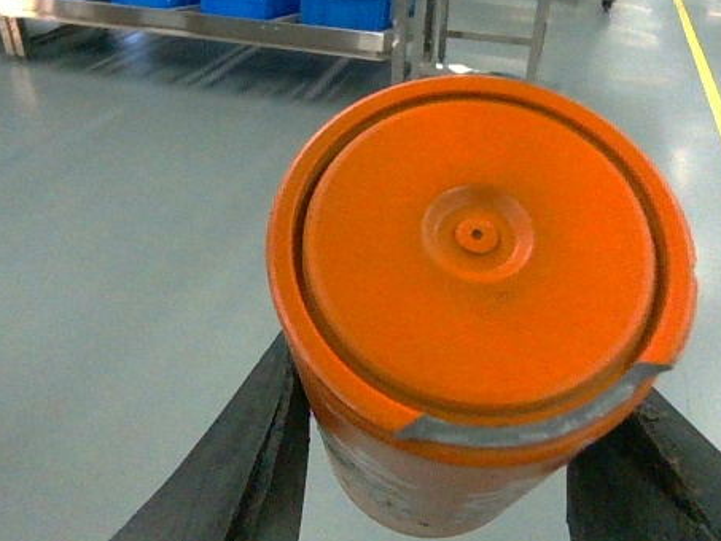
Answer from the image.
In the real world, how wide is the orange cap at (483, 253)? About 5 cm.
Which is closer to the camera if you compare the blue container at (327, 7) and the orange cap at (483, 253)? The orange cap.
